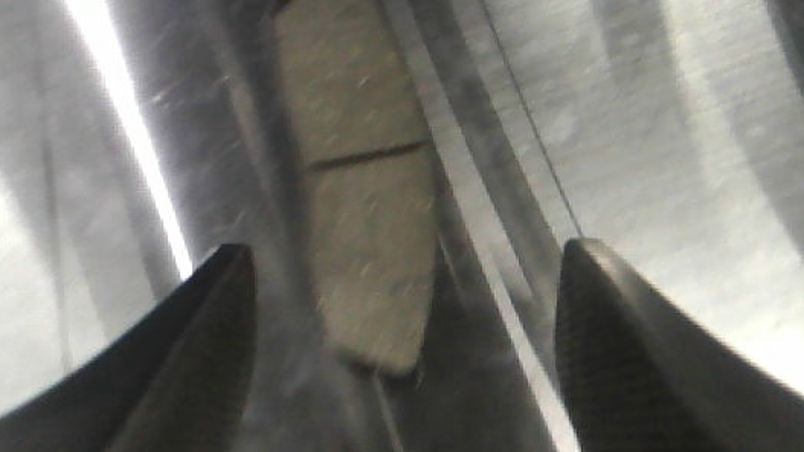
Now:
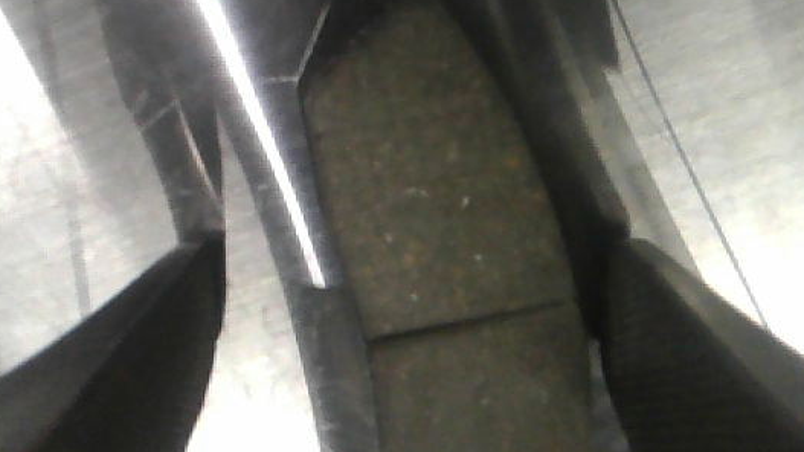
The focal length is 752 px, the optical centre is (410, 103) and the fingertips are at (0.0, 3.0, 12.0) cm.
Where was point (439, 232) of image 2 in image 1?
[347, 99]
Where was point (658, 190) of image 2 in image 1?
[487, 92]
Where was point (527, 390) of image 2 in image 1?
[397, 198]
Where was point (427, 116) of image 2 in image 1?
[342, 29]
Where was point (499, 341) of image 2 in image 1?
[382, 169]
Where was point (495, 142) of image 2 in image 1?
[380, 46]
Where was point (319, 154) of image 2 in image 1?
[279, 50]
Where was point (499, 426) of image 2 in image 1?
[381, 221]
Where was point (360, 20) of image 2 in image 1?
out of view
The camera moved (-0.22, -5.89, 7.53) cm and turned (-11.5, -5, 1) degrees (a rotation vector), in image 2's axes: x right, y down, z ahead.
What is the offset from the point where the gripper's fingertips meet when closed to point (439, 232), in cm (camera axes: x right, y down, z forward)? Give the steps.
In image 1: (347, 99)
Lens distortion: small
Without the rotation = (347, 99) rotated by (11.5, 5, -1) degrees = (411, -53)
Disparity in y = -53 − 232 = -285 px
Pixels from centre = -53 − 103 = -156 px
Depth = (focal length × move down − pixels from centre × move ahead) / disparity = (752 × (-5.89) − (-156) × 7.53) / (-285) = (-4429.28 − (-1174.68)) / (-285) = -3254.6 / (-285) = 11.4 cm
Right of the camera = (x − centre x) × depth / focal length = (439 − 410) × 11.4 / 752 = 0.4 cm
Down from the camera = (y − centre y) × depth / focal length = (232 − 103) × 11.4 / 752 = 2.0 cm
From the fingertips = (right, down, depth) − fingertips = (0.4, 2.0, 11.4) − (0.0, 3.0, 12.0) = (0.4, -1.0, -0.6) cm
Between the fingers? maybe
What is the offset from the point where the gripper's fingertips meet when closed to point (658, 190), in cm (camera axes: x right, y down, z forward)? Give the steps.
In image 1: (487, 92)
Lens distortion: small
Without the rotation = (487, 92) rotated by (11.5, 5, -1) degrees = (555, -65)
Disparity in y = -65 − 190 = -255 px
Pixels from centre = -65 − 103 = -168 px
Depth = (focal length × move down − pixels from centre × move ahead) / disparity = (752 × (-5.89) − (-168) × 7.53) / (-255) = (-4429.28 − (-1265.04)) / (-255) = -3164.24 / (-255) = 12.4 cm
Right of the camera = (x − centre x) × depth / focal length = (658 − 410) × 12.4 / 752 = 4.1 cm
Down from the camera = (y − centre y) × depth / focal length = (190 − 103) × 12.4 / 752 = 1.4 cm
From the fingertips = (right, down, depth) − fingertips = (4.1, 1.4, 12.4) − (0.0, 3.0, 12.0) = (4.1, -1.6, 0.4) cm
Between the fingers? maybe
